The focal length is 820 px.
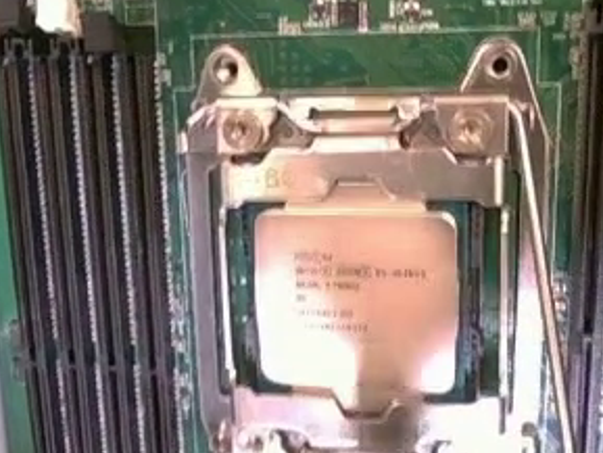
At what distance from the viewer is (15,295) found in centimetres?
19.8

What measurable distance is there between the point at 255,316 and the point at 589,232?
0.07 m

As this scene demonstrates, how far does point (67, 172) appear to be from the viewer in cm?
18.6

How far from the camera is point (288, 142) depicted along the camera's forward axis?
0.17m

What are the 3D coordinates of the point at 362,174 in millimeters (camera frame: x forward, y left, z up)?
(167, -12, 10)

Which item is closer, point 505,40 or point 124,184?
point 505,40

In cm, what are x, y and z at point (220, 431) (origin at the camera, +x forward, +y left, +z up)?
(19.2, 1.9, -4.8)

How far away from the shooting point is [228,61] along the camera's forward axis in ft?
0.58

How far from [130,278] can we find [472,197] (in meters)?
0.08

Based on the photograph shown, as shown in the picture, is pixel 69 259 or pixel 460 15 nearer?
pixel 460 15

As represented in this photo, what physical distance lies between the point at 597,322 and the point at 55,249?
121 millimetres

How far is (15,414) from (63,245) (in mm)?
49

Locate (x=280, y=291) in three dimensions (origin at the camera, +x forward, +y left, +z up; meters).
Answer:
(0.175, 0.004, -0.014)

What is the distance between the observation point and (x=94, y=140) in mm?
183

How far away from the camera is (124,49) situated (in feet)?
0.54

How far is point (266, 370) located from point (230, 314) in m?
0.01

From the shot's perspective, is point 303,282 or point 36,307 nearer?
point 303,282

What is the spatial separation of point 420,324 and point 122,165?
75 mm

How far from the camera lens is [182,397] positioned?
19.4 centimetres

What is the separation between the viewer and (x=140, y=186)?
0.18 metres

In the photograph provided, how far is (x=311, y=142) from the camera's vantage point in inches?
6.72
